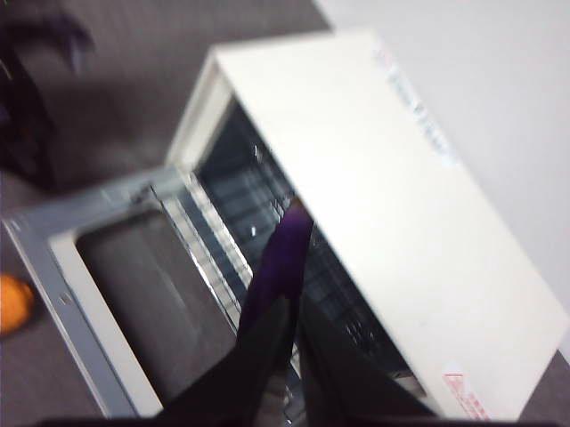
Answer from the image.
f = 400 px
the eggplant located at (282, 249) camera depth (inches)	5
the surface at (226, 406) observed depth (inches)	3
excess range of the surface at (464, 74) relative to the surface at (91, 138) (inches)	6
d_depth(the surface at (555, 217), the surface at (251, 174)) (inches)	4
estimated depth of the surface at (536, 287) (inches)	15
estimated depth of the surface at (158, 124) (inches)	20
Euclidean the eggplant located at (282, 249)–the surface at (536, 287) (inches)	14
